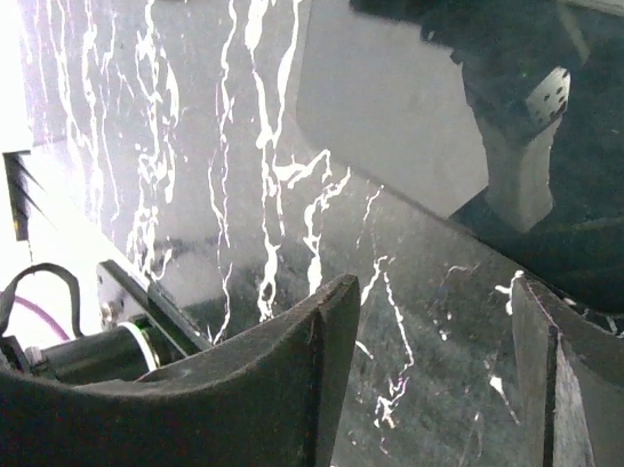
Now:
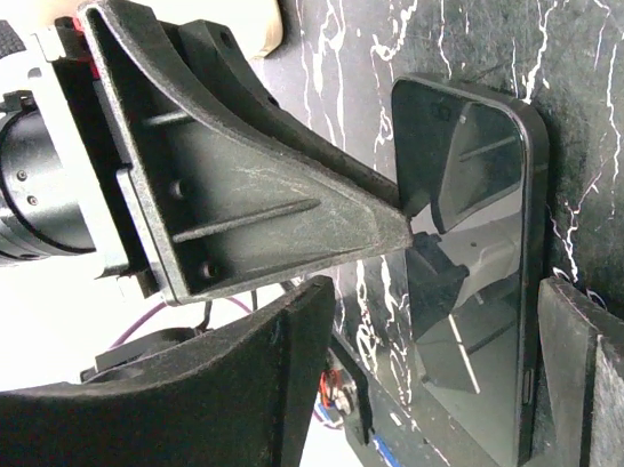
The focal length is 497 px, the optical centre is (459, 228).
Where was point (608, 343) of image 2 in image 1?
on the gripper
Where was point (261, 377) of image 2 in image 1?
on the gripper
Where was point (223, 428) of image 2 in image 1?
on the gripper
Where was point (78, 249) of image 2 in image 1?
out of view
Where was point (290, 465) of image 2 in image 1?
on the gripper
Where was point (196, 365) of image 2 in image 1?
on the gripper
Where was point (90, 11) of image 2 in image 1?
out of view
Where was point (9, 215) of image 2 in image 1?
out of view
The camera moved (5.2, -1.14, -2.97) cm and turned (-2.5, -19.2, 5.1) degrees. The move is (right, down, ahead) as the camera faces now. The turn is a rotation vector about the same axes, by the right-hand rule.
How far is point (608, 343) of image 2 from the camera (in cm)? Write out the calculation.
In image 1: it moves with the camera, so can't triangulate
Estimated depth: about 9.1 cm
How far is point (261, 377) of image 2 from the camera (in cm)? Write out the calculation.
In image 1: it moves with the camera, so can't triangulate
Estimated depth: about 9.5 cm
